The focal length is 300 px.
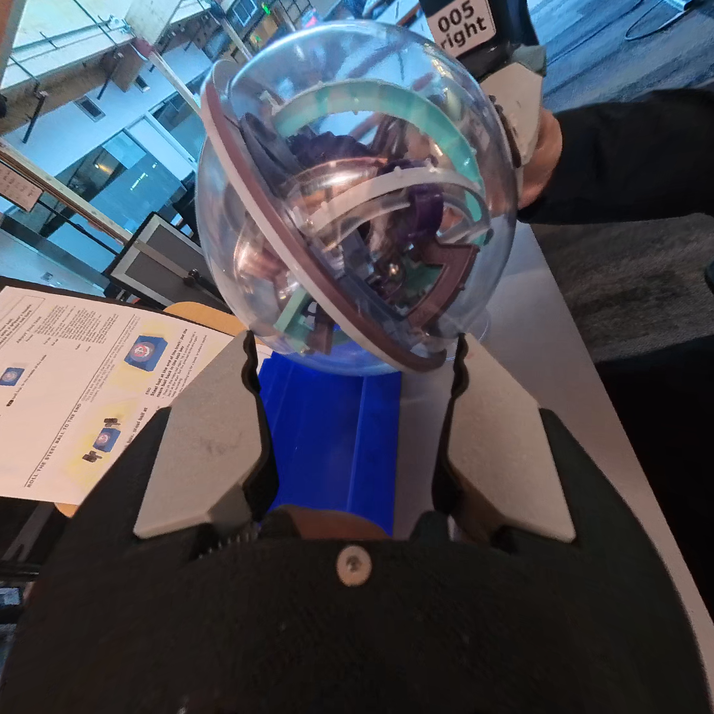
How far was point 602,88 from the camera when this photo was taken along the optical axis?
5.498ft

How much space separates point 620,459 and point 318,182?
31.8 cm

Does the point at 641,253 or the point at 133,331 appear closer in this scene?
the point at 133,331

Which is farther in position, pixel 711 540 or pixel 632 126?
pixel 711 540

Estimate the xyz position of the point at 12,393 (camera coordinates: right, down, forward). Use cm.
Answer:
(-44.6, 4.7, 38.7)

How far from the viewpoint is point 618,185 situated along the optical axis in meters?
0.235

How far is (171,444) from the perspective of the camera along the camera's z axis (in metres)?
0.075

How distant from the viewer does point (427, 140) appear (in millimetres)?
99

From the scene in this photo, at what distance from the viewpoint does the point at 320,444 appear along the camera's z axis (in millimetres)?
461

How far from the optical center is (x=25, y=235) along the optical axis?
15.271 feet

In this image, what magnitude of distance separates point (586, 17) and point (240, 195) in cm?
363.8

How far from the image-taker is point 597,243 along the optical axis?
120.3 centimetres

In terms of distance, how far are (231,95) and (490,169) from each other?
0.291 feet

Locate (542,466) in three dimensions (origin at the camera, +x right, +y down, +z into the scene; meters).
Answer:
(0.044, 0.026, 0.071)

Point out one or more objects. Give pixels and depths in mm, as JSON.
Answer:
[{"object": "instruction sheet", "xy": [77, 386], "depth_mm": 409}, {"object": "blue bin", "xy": [333, 433], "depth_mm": 458}, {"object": "dark sleeve", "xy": [638, 155], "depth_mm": 226}, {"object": "grey table", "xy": [540, 347], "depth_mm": 342}, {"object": "small shiny ball", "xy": [393, 267], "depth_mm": 99}, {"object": "maze ball", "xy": [356, 201], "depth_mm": 91}]

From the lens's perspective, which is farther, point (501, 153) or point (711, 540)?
point (711, 540)

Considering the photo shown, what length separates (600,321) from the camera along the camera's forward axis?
1048mm

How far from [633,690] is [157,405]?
1.664 feet
